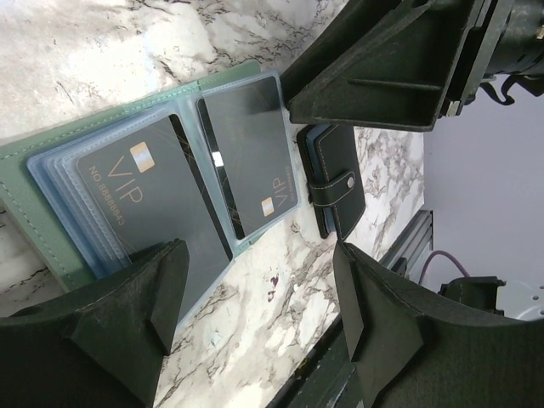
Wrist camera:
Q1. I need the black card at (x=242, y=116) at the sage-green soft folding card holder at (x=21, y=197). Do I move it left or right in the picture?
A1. left

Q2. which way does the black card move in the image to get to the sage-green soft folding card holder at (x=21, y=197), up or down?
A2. down

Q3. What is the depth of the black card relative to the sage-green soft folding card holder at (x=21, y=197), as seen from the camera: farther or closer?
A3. farther

